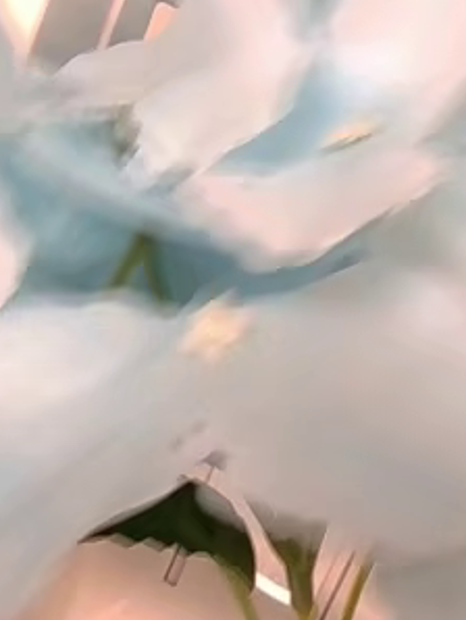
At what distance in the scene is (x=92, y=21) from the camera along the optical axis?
0.535 ft

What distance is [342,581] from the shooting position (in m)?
0.243

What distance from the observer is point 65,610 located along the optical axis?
0.871ft

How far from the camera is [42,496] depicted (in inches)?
3.68

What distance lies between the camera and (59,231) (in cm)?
10.3

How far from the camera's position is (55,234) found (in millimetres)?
103

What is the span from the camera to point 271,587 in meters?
0.250

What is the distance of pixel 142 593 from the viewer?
262 millimetres
